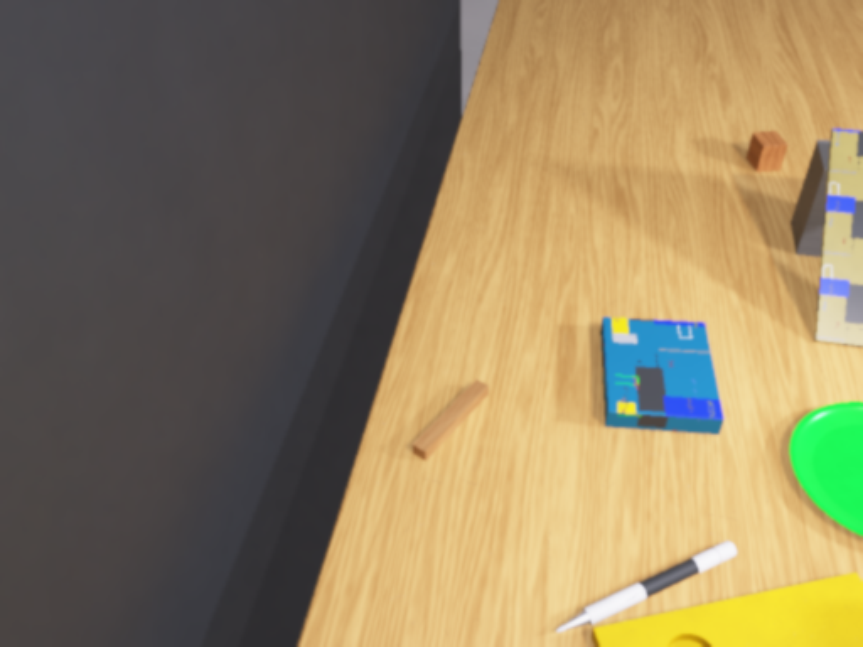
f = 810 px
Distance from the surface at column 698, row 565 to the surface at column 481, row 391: 22 cm
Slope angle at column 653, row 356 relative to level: 0°
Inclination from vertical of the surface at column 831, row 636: 90°
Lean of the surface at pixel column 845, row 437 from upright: 90°
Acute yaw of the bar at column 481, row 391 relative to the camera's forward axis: 39°
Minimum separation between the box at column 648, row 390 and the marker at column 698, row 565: 10 cm
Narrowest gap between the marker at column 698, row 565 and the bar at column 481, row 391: 17 cm
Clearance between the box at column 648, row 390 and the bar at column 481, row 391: 10 cm
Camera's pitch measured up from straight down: 48°
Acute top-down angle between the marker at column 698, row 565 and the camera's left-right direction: 25°
